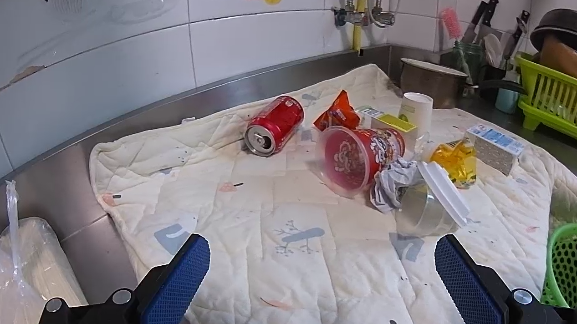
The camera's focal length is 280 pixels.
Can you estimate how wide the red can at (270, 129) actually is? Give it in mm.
63 millimetres
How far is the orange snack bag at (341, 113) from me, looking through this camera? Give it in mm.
439 millimetres
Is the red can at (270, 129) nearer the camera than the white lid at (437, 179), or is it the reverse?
The white lid
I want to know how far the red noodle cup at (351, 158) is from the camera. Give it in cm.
37.1 centimetres
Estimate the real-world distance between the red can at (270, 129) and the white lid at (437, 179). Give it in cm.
24.6 centimetres
